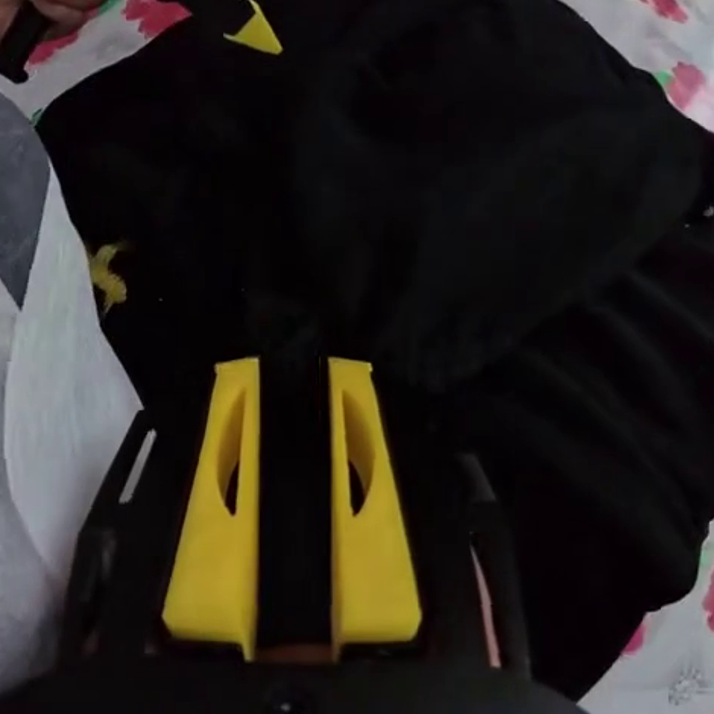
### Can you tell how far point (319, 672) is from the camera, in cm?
4.6 cm or so.

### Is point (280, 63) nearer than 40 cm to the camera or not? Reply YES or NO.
YES

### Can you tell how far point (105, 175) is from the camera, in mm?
The depth is 279 mm.

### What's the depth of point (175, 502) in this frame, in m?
I'd estimate 0.073 m.

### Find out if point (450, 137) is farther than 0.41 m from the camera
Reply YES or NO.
NO

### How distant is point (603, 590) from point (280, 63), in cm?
About 41.3 cm, straight-line.

